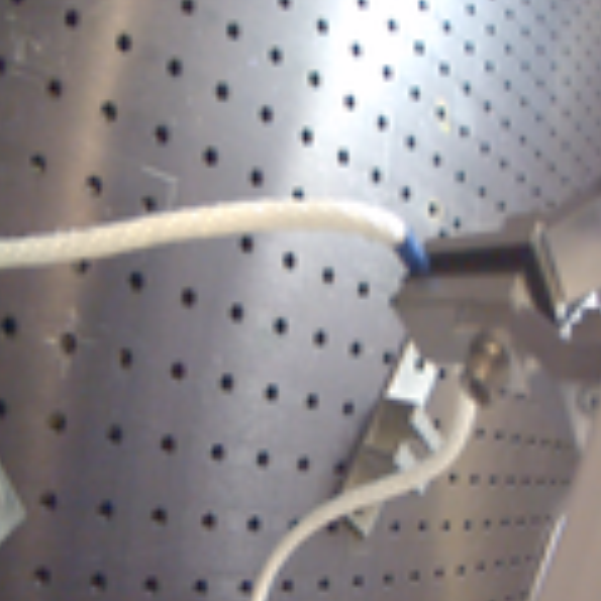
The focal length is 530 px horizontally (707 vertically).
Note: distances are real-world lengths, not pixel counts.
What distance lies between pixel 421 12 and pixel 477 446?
22.4cm

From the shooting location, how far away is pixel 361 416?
0.947 ft

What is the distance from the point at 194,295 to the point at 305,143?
88 mm

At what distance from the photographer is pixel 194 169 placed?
0.231 meters

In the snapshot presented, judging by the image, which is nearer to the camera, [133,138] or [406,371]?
[133,138]

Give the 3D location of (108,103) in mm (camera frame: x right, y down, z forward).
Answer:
(-82, -63, 210)

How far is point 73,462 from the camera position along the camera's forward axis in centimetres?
20.0

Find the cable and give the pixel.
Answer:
(209,229)

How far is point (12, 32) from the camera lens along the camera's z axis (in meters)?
0.182

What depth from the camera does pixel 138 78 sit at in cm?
21.5

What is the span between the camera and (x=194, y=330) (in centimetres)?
23.2

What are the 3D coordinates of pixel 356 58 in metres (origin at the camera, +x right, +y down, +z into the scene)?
(0.031, -0.102, 0.286)

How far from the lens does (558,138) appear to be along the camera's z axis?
0.425 metres

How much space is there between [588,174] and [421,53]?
250mm

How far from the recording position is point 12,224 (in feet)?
0.609

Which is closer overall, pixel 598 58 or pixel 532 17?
pixel 532 17

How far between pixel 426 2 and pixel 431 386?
18.8cm

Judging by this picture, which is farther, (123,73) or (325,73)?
(325,73)
